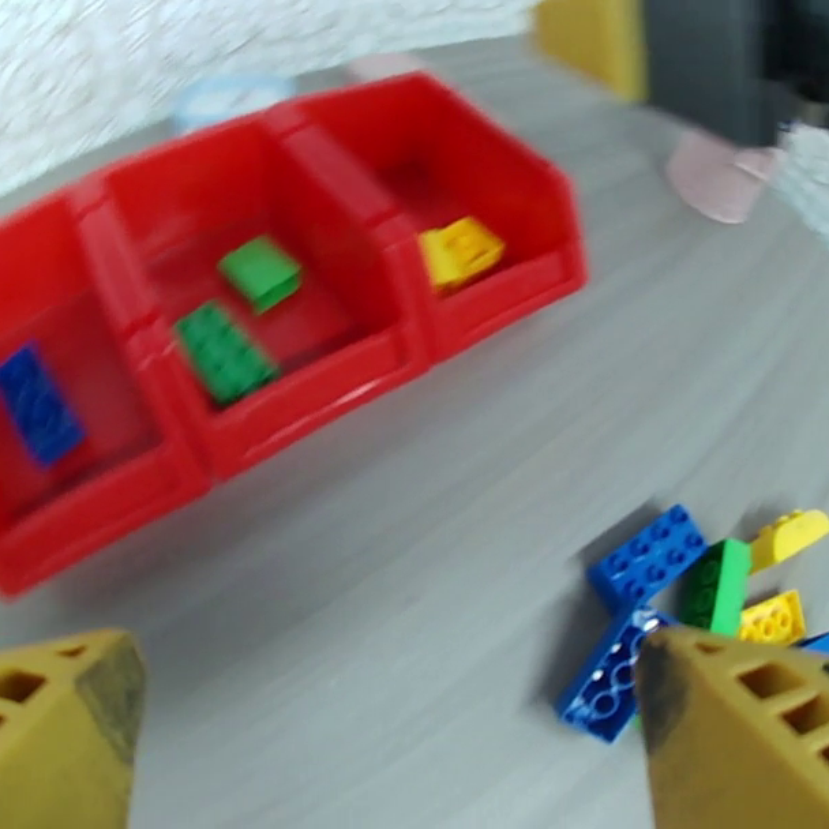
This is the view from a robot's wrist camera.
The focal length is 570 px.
Query: Would you need to add to the blue brick seen at [51, 430]'s x-coordinate to reach the centre's x?
Result: Yes.
Query: Which of the image's two halves, right or left, should you print if you want the yellow lego seen at [796, 531] out of the print?
Result: Left.
Query: Suppose this photo were printed on window glass so it reads correctly from indoors. Seen from indoors, is the yellow lego seen at [796, 531] to the right or left of the blue brick seen at [51, 430]?
Result: Right.
